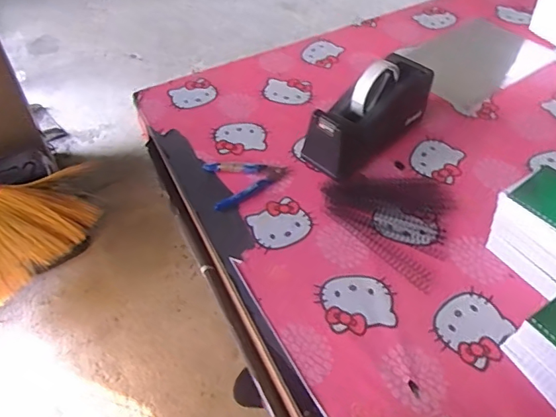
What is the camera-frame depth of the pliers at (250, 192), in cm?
67.3
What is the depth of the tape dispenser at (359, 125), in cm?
68.4
